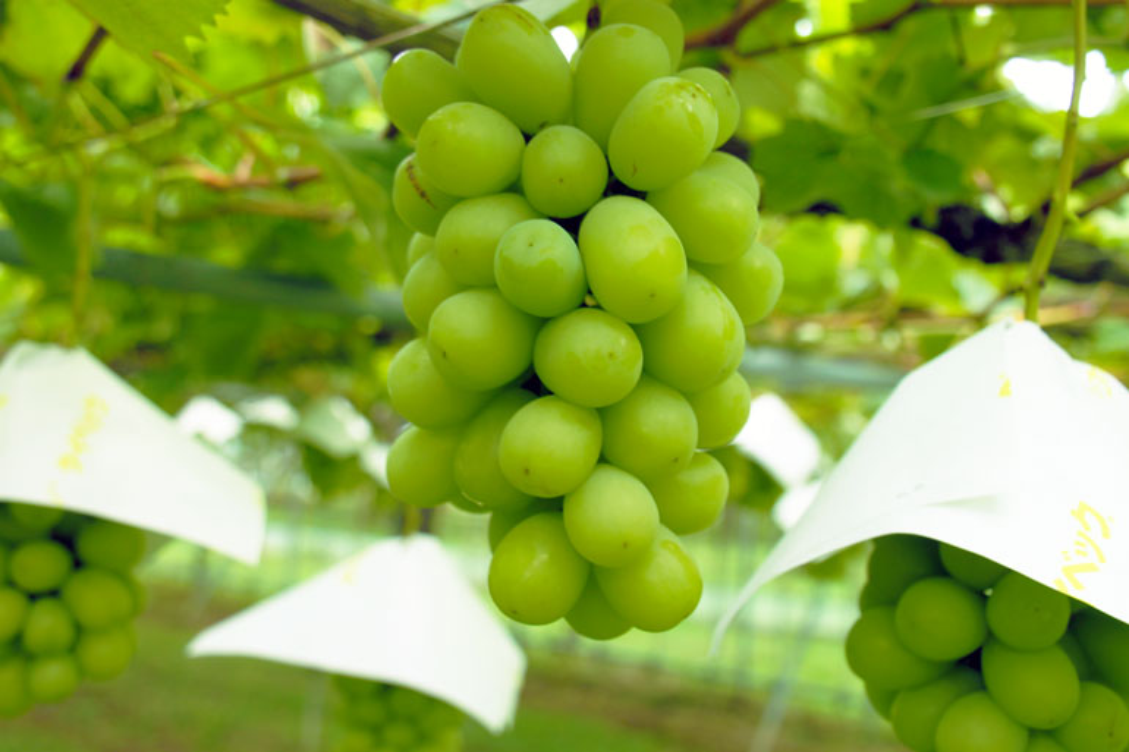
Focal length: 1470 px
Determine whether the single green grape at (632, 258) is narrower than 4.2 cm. yes
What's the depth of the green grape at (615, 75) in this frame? roughly 35 cm
